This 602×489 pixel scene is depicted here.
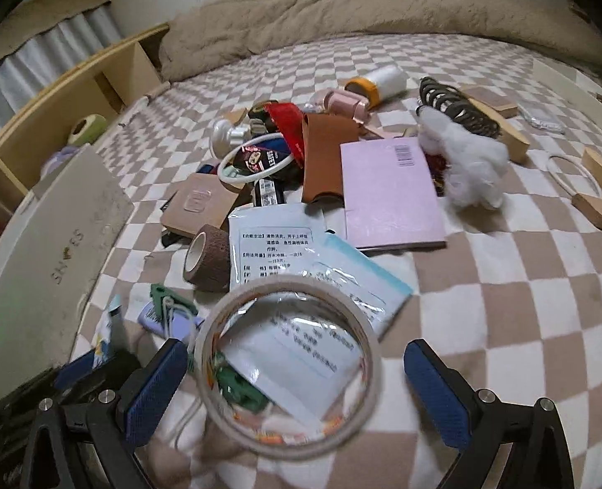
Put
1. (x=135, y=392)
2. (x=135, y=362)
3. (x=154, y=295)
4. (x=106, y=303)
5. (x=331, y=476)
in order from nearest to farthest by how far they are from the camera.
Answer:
(x=135, y=392), (x=331, y=476), (x=135, y=362), (x=154, y=295), (x=106, y=303)

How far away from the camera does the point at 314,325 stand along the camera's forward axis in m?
0.12

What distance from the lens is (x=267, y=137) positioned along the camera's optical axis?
247 mm

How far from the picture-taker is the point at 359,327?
11.7cm

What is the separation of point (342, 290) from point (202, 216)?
138 millimetres

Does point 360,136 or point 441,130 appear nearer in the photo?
point 441,130

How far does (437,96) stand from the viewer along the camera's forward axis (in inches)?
6.45

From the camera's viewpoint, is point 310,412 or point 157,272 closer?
point 310,412

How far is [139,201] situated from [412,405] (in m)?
0.38

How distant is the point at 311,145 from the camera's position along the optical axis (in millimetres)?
196

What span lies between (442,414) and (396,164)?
6.30 inches

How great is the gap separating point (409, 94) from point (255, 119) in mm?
215

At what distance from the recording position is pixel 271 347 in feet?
0.39

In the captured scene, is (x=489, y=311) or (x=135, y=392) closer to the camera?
(x=135, y=392)

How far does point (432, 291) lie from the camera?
0.13 meters

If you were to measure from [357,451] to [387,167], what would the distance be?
0.18 metres

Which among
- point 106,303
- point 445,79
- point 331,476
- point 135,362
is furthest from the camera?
point 445,79

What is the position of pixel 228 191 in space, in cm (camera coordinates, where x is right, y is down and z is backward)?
(-6.3, -4.7, -21.4)

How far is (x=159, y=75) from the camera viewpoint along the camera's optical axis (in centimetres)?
75.3

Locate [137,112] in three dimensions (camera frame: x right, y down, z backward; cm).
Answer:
(-53.8, -45.6, -64.5)

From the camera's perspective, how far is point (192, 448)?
0.10m

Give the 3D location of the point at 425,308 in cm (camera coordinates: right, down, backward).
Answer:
(6.8, 3.4, -12.5)

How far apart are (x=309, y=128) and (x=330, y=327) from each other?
0.519ft
